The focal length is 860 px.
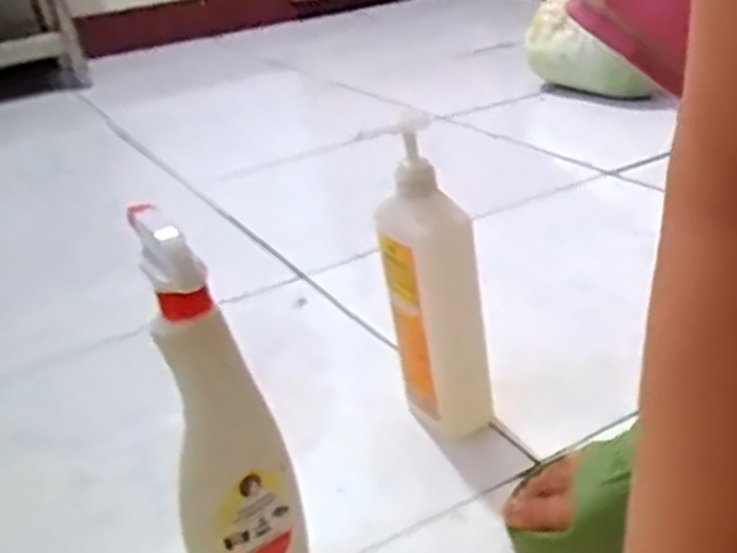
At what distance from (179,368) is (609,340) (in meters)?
0.482

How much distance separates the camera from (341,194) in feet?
5.575

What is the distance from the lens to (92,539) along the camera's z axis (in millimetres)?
664

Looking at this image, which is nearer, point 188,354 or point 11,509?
point 188,354

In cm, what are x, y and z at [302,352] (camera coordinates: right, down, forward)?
(-7.0, 8.7, 98.0)

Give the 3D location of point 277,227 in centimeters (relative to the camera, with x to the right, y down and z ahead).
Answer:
(-15.5, -8.4, 158.9)

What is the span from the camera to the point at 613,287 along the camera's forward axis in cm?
90.5

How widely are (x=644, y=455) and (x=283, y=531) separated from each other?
0.321 metres

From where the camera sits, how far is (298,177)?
5.288 ft

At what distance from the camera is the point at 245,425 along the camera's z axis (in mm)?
535

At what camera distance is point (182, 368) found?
51.0 cm

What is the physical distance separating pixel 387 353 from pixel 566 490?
1.660 ft

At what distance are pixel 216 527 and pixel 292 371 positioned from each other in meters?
0.438

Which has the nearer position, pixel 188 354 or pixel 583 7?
pixel 583 7

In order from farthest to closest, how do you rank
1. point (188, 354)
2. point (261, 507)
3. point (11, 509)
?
point (11, 509) > point (261, 507) > point (188, 354)

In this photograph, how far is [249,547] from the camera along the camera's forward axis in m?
0.563

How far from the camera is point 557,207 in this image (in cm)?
111.3

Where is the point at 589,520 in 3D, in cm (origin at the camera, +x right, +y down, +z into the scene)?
(14.3, 15.8, 52.9)

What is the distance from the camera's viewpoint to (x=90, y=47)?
8.564ft

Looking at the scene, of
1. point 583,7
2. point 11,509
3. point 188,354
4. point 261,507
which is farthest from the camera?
point 11,509

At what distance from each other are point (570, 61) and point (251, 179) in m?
0.612

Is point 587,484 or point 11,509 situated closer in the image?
point 587,484

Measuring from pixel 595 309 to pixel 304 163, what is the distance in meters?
0.840
